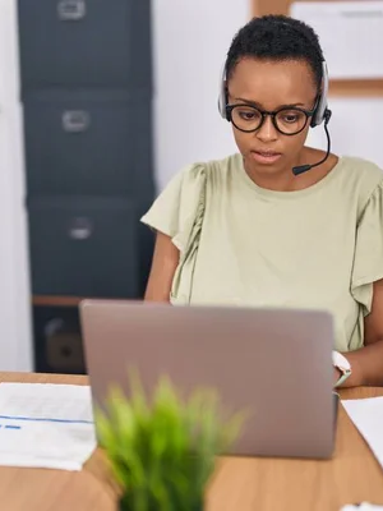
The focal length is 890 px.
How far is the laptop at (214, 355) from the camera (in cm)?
104.4
